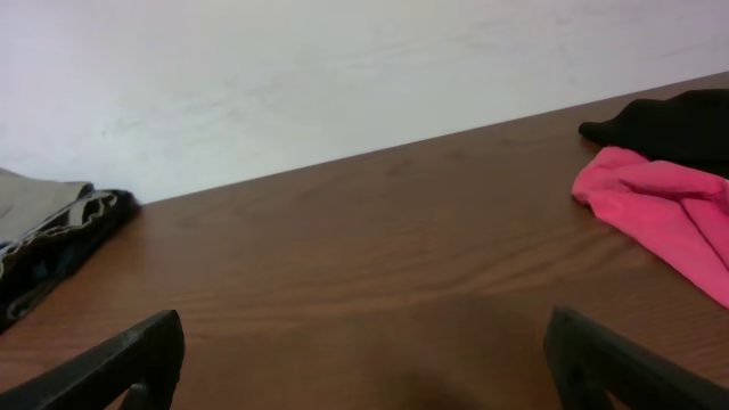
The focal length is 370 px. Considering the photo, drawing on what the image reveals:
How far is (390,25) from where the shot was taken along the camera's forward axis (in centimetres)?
50.9

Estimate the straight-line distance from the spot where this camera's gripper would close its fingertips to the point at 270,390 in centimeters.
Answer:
23.2

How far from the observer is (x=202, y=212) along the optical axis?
590mm

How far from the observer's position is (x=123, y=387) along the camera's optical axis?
7.6cm

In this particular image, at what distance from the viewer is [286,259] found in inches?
16.76

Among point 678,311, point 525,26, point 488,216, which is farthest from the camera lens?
point 525,26

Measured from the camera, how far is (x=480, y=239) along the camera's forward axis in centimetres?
36.9

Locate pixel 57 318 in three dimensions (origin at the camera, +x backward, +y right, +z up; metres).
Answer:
(-0.445, -0.369, -0.140)

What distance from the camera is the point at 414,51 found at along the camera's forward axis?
526mm

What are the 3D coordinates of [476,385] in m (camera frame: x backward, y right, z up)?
(-0.247, 0.078, -0.123)

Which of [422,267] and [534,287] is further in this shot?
[422,267]

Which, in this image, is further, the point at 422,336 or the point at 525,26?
the point at 525,26

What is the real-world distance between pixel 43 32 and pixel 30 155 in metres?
0.21

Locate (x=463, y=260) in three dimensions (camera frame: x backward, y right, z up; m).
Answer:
(-0.352, 0.097, -0.054)

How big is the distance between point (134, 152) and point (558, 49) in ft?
2.21

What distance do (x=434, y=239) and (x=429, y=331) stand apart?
4.59 inches

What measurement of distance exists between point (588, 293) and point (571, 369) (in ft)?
0.79

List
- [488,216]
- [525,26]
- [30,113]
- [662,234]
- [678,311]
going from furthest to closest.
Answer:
[30,113] > [525,26] > [488,216] > [662,234] > [678,311]

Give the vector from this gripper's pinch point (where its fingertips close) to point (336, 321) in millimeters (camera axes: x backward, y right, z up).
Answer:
(-233, -22, -70)

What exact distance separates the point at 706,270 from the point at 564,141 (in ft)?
0.84

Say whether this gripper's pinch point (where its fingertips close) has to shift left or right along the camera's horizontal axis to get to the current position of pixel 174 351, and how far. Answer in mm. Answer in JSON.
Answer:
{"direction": "left", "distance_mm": 47}

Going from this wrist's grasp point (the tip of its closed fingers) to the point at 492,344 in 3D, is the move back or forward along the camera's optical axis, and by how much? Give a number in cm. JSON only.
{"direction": "forward", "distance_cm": 17.5}

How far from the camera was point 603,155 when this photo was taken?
41.0cm

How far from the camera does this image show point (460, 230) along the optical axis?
389mm

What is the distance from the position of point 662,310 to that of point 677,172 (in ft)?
0.46

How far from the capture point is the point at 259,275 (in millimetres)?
414

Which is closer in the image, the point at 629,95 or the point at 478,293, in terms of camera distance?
the point at 478,293
